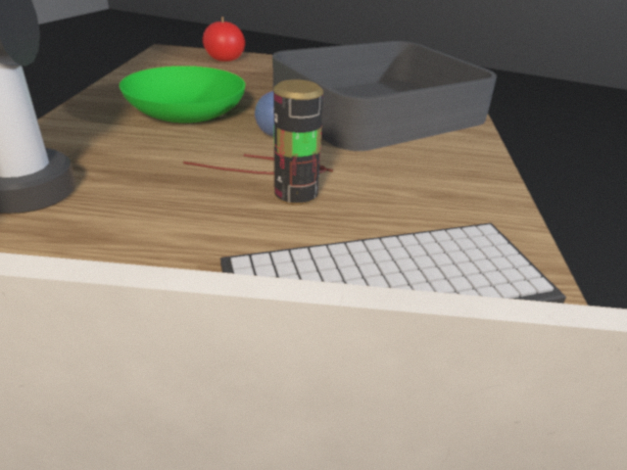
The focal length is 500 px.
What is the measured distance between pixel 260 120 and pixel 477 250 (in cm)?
37.2

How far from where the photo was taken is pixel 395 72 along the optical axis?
99.9 centimetres

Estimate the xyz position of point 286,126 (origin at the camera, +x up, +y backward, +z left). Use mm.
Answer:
(115, -533, 28)

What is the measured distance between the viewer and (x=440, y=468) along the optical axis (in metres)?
0.371

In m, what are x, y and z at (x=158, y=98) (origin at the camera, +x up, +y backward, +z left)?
(0.223, -0.830, 0.251)

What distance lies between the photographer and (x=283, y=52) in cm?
85.2

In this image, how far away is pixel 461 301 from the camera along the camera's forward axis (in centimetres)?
29.6

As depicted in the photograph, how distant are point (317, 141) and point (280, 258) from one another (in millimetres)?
154

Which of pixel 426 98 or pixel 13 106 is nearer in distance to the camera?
pixel 13 106

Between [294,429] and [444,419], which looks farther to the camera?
[294,429]

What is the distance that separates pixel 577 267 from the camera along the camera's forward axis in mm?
1631

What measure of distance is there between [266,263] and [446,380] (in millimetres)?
209

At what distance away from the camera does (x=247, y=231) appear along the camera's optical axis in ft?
1.771

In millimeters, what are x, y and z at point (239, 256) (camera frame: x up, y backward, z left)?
(-20, -480, 70)

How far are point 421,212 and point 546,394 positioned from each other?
0.302 m

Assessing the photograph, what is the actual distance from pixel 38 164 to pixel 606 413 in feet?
1.898

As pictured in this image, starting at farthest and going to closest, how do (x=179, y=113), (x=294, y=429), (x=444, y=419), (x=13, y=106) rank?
(x=179, y=113)
(x=13, y=106)
(x=294, y=429)
(x=444, y=419)

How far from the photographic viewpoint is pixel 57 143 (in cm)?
69.7

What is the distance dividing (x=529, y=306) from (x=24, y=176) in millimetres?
513

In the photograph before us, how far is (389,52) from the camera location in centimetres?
96.9

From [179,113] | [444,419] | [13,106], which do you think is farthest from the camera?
[179,113]

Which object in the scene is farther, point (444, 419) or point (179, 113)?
point (179, 113)

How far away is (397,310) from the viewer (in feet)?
0.943
